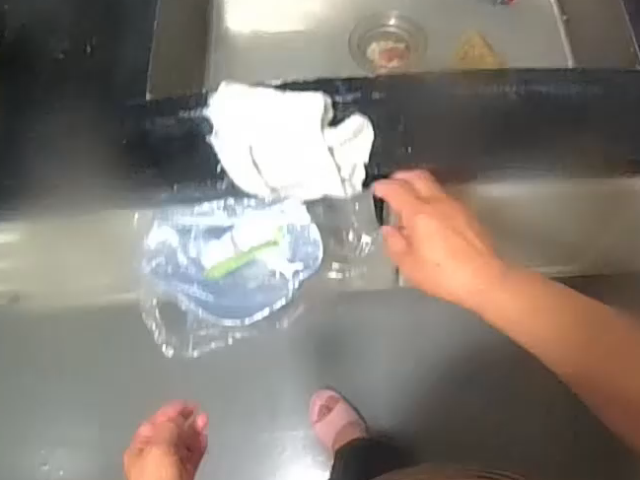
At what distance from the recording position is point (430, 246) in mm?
443

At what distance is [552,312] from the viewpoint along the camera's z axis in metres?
0.400

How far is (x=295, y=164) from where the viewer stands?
0.576 meters

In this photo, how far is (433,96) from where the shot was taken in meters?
0.594

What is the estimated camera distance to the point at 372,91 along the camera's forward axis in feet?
1.966

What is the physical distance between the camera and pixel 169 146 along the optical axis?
2.010 feet

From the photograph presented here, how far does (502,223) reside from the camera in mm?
964

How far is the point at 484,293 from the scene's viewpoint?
42.1 centimetres
